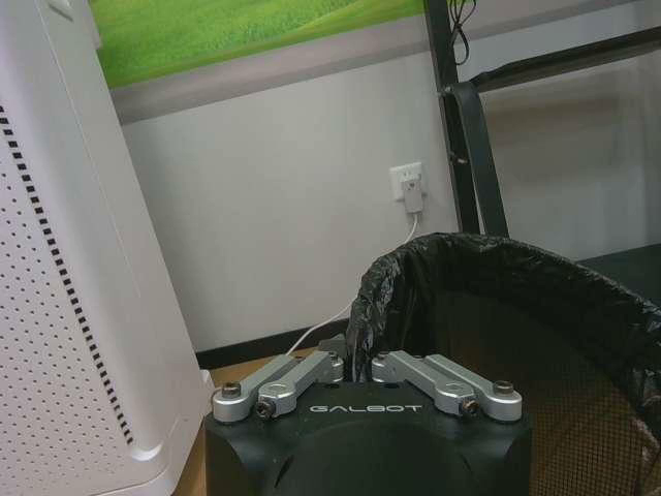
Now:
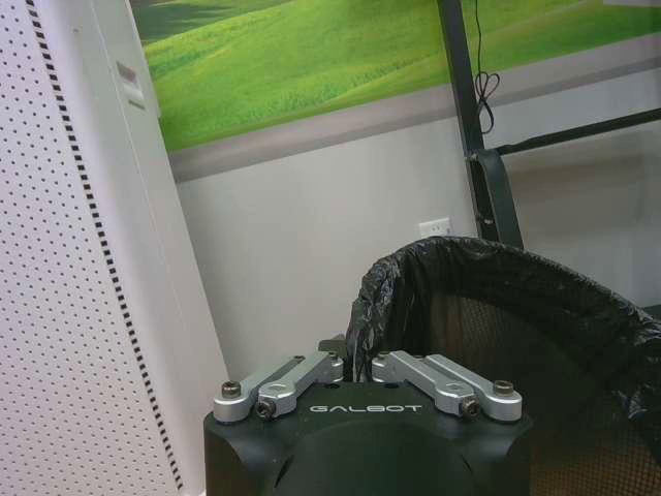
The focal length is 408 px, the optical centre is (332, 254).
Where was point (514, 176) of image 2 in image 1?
[491, 116]
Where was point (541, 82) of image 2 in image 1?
[520, 13]
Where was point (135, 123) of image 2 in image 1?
[60, 34]
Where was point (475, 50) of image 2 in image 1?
out of view
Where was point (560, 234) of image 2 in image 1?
[535, 179]
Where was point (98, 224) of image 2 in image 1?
[13, 145]
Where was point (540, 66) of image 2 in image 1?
out of view
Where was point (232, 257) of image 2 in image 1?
[191, 207]
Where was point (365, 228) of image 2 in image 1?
[333, 174]
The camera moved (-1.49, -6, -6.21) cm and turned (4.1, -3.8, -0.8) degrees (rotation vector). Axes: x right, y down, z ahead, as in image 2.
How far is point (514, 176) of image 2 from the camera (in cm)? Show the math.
Match in image 1: (491, 116)
Lens distortion: small
With the camera's turn undone = (491, 116) rotated by (-4.1, 3.8, 0.8) degrees = (521, 147)
Disparity in y = 147 - 176 = -29 px
Pixels from centre = 147 - 254 = -107 px
Depth = (focal length · move down - pixels from centre · move ahead) / disparity = (408 · (-6) - (-107) · (-6.21)) / (-29) = (-2448 - 664.47) / (-29) = -3112.47 / (-29) = 107.3 cm
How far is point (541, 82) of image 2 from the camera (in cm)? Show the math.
Match in image 1: (520, 13)
Lens distortion: small
With the camera's turn undone = (520, 13) rotated by (-4.1, 3.8, 0.8) degrees = (549, 46)
Disparity in y = 46 - 82 = -36 px
Pixels from centre = 46 - 254 = -208 px
Depth = (focal length · move down - pixels from centre · move ahead) / disparity = (408 · (-6) - (-208) · (-6.21)) / (-36) = (-2448 - 1291.68) / (-36) = -3739.68 / (-36) = 103.9 cm
